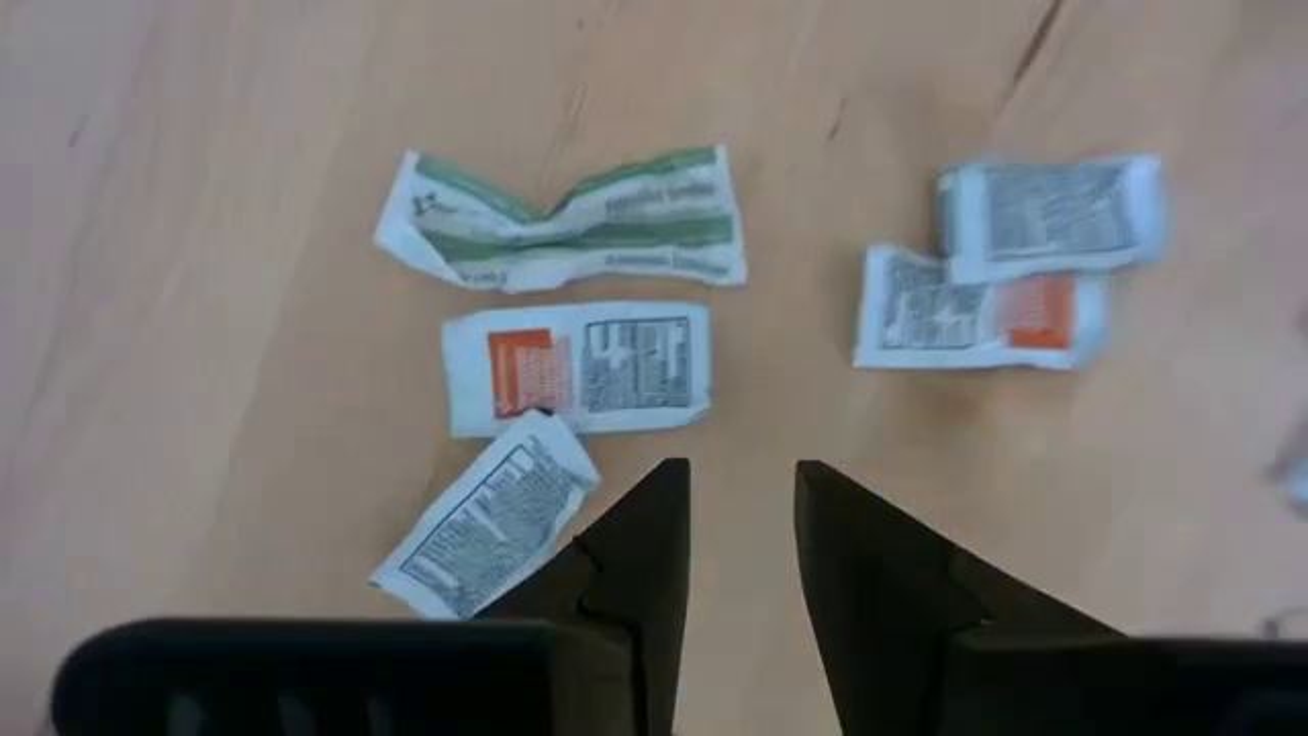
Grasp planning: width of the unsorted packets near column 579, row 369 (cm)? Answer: 3.0 centimeters
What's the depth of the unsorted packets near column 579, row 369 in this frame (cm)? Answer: I'd estimate 15.0 centimeters.
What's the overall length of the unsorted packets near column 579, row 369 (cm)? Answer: I'd say 6.0 centimeters.
